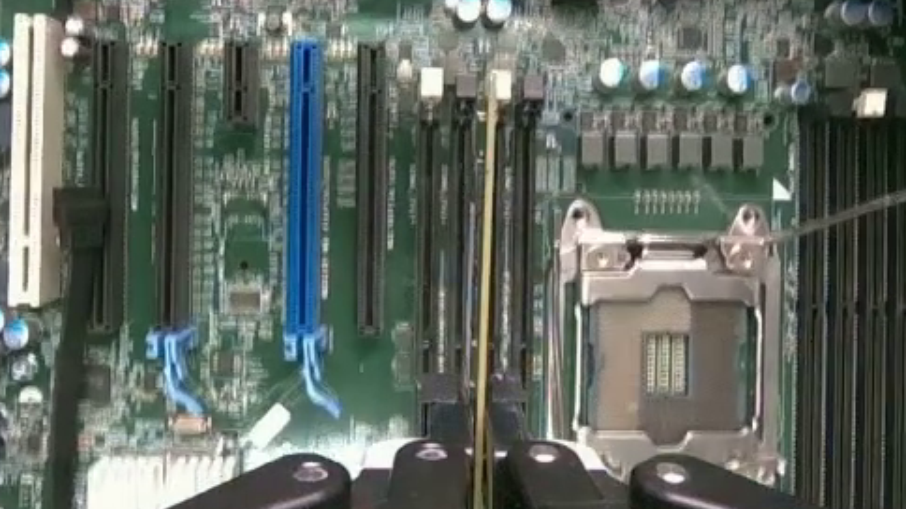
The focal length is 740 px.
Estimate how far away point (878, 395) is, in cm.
24.0
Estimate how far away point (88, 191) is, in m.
0.214
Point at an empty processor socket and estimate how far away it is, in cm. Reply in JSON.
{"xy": [665, 341], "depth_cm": 23.7}
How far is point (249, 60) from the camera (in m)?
0.230
